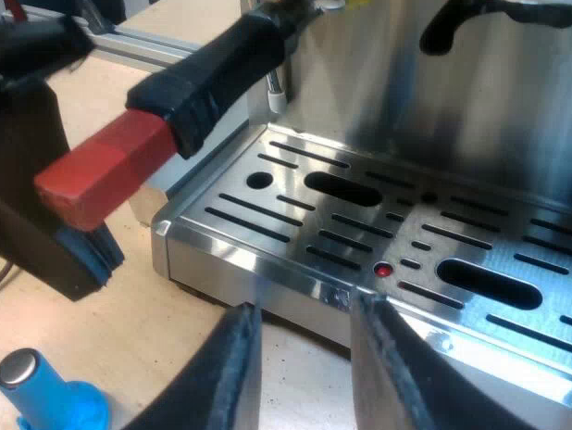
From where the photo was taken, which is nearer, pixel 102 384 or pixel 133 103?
pixel 133 103

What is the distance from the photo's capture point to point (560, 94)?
312 millimetres

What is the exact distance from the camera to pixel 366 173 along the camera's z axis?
0.388m

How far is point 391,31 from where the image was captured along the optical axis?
341 millimetres

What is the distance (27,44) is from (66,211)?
0.080 metres

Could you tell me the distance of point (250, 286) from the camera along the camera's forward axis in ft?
1.135

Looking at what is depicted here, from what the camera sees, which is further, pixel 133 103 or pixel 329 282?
pixel 329 282

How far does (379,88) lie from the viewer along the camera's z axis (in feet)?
1.206

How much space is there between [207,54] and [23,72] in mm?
73

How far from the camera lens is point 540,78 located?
0.314 meters

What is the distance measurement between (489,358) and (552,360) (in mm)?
28

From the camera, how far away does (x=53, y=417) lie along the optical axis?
0.303 metres

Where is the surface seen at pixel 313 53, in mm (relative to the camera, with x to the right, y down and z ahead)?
(18, -107, 377)

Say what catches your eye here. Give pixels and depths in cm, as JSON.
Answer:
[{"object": "espresso machine", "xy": [508, 116], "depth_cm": 33.5}, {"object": "drip tray", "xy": [360, 227], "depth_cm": 35.4}]

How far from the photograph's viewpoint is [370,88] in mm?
371

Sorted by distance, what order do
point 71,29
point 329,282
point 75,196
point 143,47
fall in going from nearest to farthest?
point 75,196 → point 71,29 → point 329,282 → point 143,47

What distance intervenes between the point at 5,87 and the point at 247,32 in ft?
0.318

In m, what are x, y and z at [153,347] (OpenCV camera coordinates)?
(-0.087, 0.087, 0.372)
